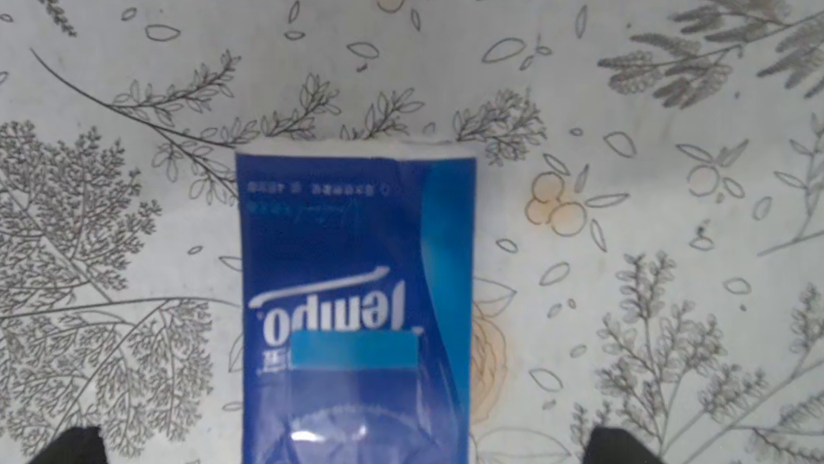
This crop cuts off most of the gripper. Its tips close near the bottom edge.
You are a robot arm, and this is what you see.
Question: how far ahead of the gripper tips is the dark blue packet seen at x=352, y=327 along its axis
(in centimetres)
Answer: 2.3 cm

